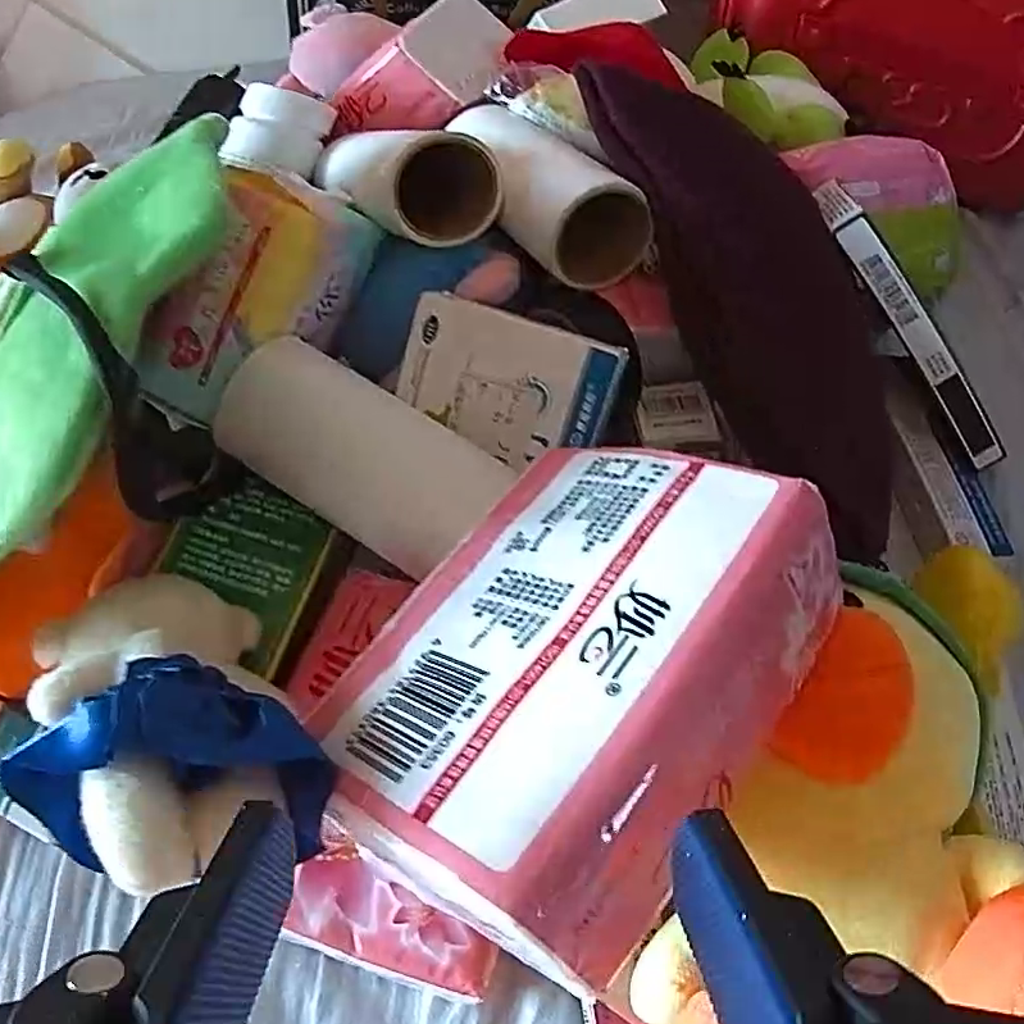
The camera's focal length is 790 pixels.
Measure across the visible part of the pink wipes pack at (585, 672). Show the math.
Real size ≈ 8.3 cm
Opposite edges: (431, 574), (740, 770)
Apparent size = √((740 - 431)² + (770 - 574)²) = 366 px
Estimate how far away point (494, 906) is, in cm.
12.5
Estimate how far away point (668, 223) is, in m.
0.246
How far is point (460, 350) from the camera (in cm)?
24.6
